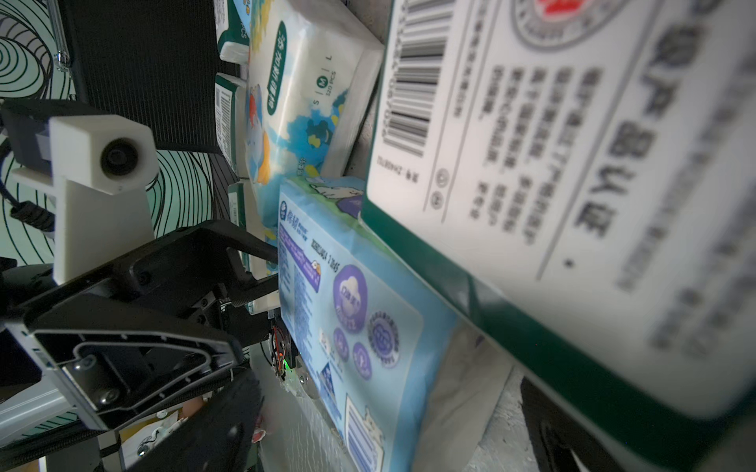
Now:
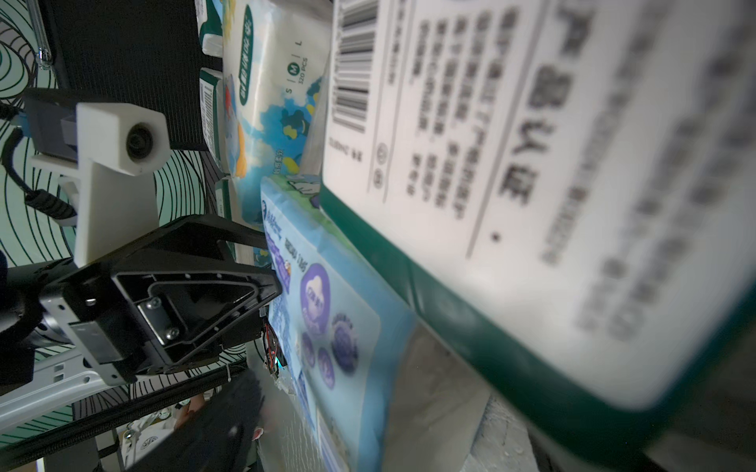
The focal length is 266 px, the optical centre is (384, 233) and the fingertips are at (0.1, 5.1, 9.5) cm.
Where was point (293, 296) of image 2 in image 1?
[324, 295]
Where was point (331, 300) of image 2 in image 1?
[369, 299]
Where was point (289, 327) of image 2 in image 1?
[310, 325]
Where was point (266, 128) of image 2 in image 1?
[292, 137]
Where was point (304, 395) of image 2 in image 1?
[329, 387]
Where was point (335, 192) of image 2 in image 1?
[383, 208]
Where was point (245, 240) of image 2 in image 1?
[258, 253]
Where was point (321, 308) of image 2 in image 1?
[358, 306]
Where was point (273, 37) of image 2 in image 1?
[305, 52]
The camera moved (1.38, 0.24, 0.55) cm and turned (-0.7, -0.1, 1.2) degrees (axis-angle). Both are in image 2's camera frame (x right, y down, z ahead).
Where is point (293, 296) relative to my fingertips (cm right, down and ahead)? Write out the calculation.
Same point in image 1: (324, 295)
Lens distortion: small
With the camera's turn undone = (324, 295) rotated by (0.7, 0.1, -1.2) degrees = (326, 293)
Shift in x = 326 - 293 = 33 px
Pixels from centre = 326 - 384 = -58 px
Depth = (focal length * move right - pixels from centre * move ahead) / shift = (266 * 1.38 - (-58) * 0.55) / 33 = (367.08 - (-31.9)) / 33 = 398.98 / 33 = 12.1 cm
Right of the camera ~ -4.2 cm
Down from the camera ~ 2.7 cm
From the fingertips = (right, down, depth) - fingertips = (-4.2, 2.7, 12.1) - (0.1, 5.1, 9.5) = (-4.3, -2.4, 2.6) cm
Between the fingers? no
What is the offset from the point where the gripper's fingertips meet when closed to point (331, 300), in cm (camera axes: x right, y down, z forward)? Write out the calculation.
Same point in image 1: (369, 299)
Lens distortion: small
With the camera's turn undone = (369, 299) rotated by (0.7, 0.1, -1.2) degrees = (371, 296)
Shift in x = 371 - 331 = 40 px
Pixels from centre = 371 - 384 = -13 px
Depth = (focal length * move right - pixels from centre * move ahead) / shift = (266 * 1.38 - (-13) * 0.55) / 40 = (367.08 - (-7.15)) / 40 = 374.23 / 40 = 9.4 cm
Right of the camera ~ -1.9 cm
Down from the camera ~ 2.2 cm
From the fingertips = (right, down, depth) - fingertips = (-1.9, 2.2, 9.4) - (0.1, 5.1, 9.5) = (-2.0, -2.9, -0.1) cm
Between the fingers? no
